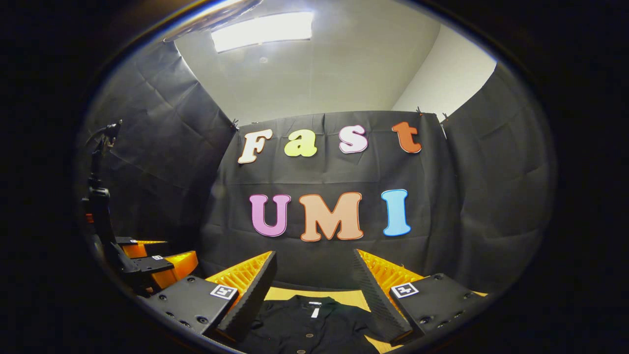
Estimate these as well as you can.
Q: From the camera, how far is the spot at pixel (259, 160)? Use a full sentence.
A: Measured from the camera, the spot at pixel (259, 160) is 44.7 inches away.
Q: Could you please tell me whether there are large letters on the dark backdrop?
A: Yes, there are.
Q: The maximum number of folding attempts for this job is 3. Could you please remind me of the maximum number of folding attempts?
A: 3 attempts.
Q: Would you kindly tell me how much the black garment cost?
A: I'm sorry, but I can't tell its price from the photo.
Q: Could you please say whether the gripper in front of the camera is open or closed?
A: The gripper is open.
